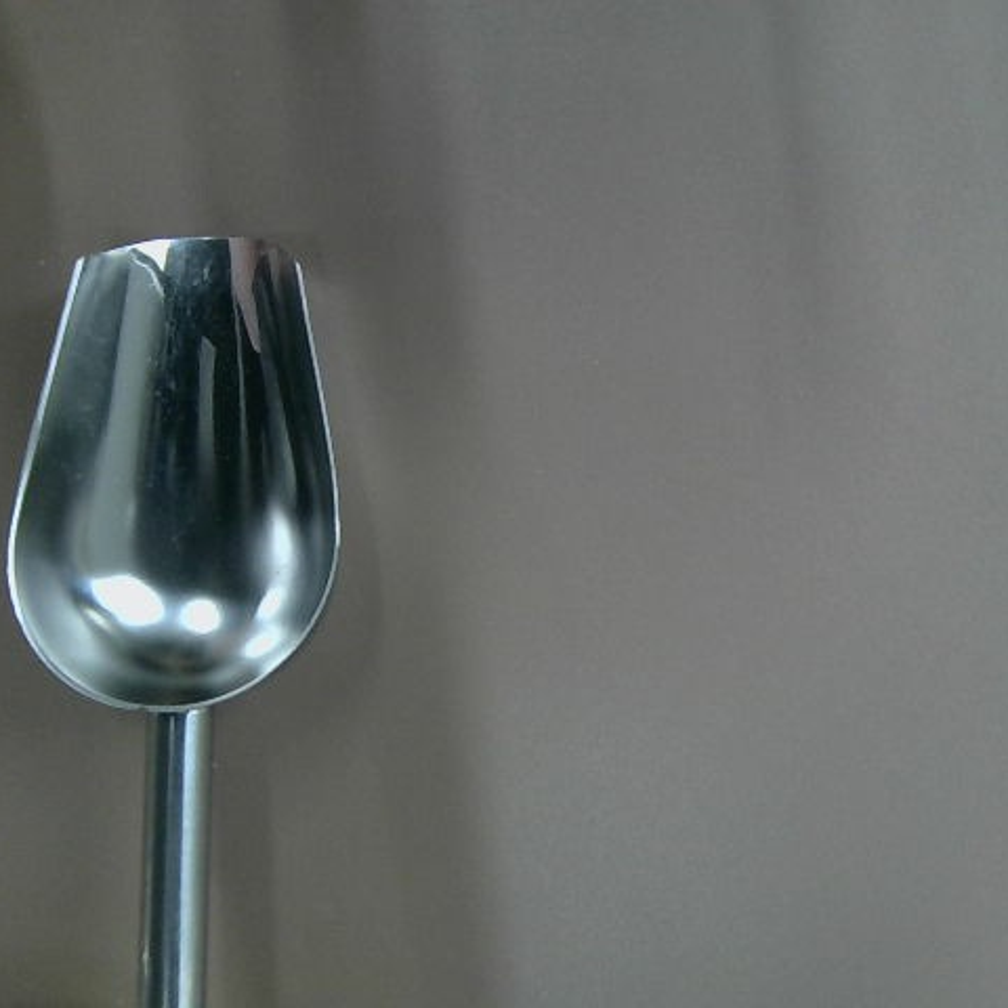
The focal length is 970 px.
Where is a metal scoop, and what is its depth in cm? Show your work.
Pixel: (173, 544)
Edge pixels: (11, 584), (299, 644)
Apparent span = √((299 - 11)² + (644 - 584)²) = 294 px
True span ≈ 8.6 cm
Distance from the camera = focal length × true span / apparent span = 970 × 8.6 / 294 = 28.4 cm
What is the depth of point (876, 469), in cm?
31.9
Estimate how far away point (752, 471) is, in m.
0.320
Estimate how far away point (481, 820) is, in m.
0.330
